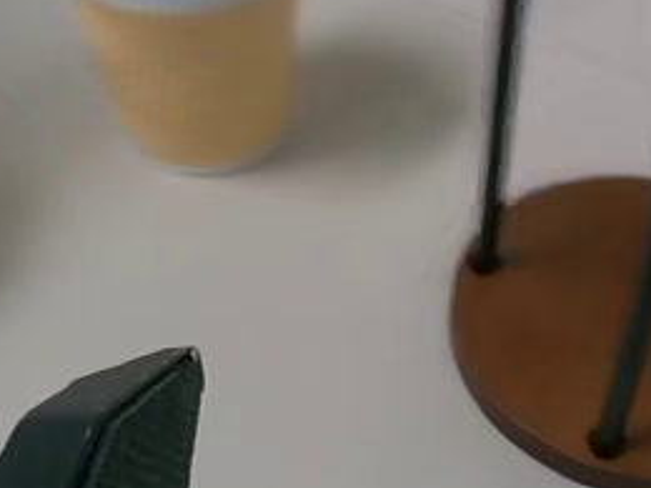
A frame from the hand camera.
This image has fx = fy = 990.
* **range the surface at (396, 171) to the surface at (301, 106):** 4.5 cm
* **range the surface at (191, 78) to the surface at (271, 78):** 2.5 cm
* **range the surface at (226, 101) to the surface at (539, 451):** 13.6 cm
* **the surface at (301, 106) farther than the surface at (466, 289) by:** 6.7 cm
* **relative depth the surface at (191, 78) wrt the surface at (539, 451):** 4.3 cm
